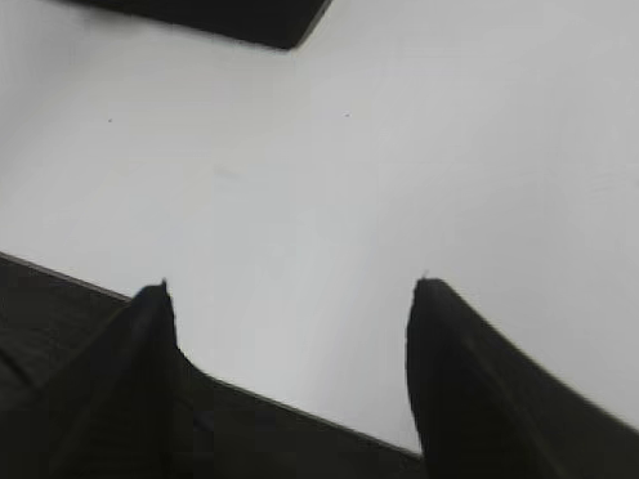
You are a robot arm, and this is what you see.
**Question:** What depth would a depth sensor at the camera report for point (x=31, y=215)?
A. 0.36 m
B. 0.17 m
C. 0.04 m
D. 0.08 m
**Answer:** A. 0.36 m

**Question:** Let me check the distance from point (x=31, y=215) to point (x=232, y=295).
A. 1.28 m
B. 0.60 m
C. 0.13 m
D. 0.28 m
**Answer:** C. 0.13 m

**Question:** I want to know how far point (x=485, y=386) is from point (x=631, y=399).
A. 0.17 m
B. 0.27 m
**Answer:** B. 0.27 m

**Question:** Point (x=76, y=450) — depth?
A. 0.07 m
B. 0.15 m
**Answer:** A. 0.07 m

**Question:** How far back from the lens is point (x=485, y=386)?
A. 0.09 m
B. 0.16 m
**Answer:** A. 0.09 m

